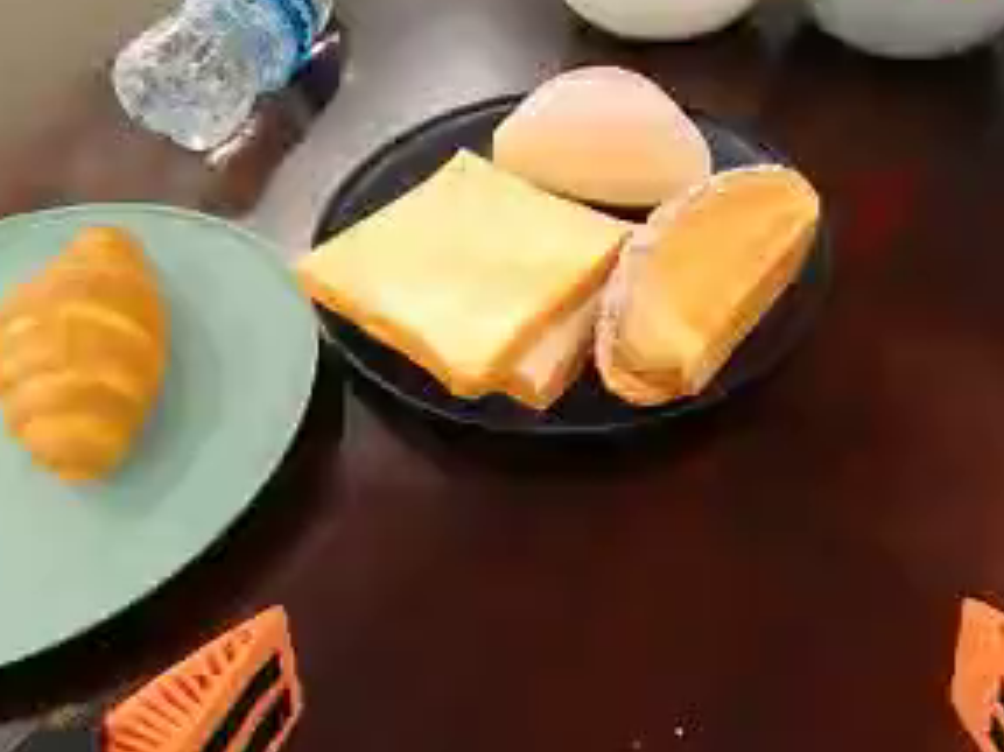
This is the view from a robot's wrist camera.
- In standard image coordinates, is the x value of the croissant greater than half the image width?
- No.
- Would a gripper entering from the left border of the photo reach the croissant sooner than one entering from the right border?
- Yes.
